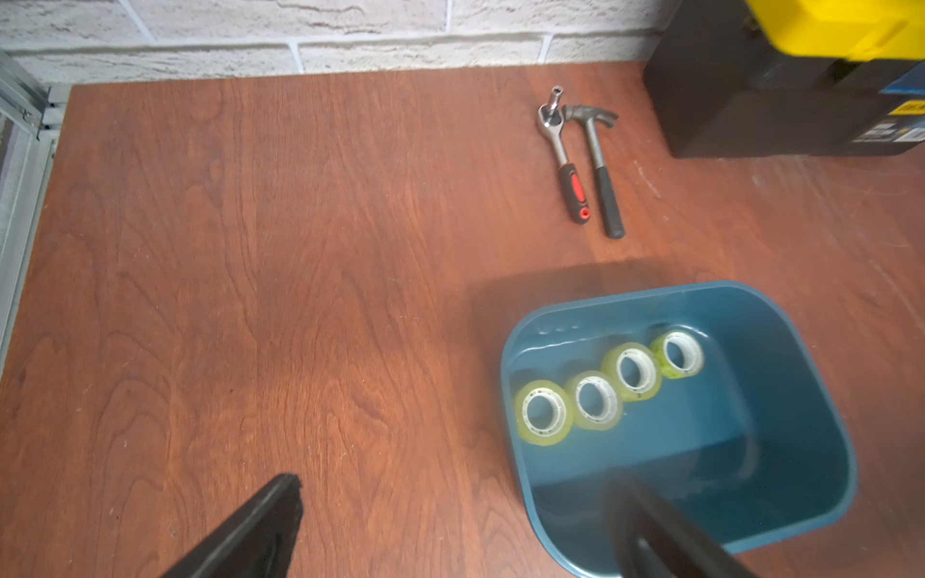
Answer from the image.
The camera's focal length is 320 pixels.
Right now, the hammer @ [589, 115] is 419 millimetres from the gripper tips.
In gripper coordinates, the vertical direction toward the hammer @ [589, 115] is up.
